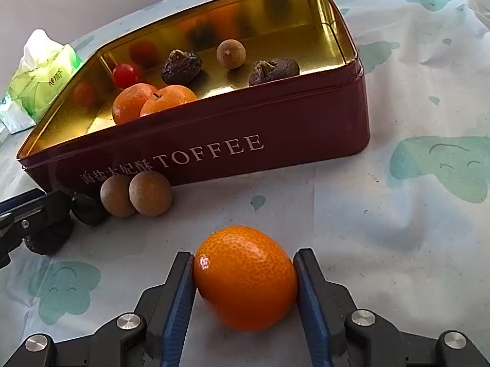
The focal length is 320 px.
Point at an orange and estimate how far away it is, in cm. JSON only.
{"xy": [244, 274], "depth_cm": 10.1}
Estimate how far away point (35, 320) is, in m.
0.150
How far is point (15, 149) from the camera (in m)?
0.344
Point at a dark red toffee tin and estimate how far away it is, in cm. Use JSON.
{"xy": [312, 116], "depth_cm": 14.1}
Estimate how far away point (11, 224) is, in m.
0.140
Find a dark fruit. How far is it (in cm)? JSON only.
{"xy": [284, 68], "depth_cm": 19.5}
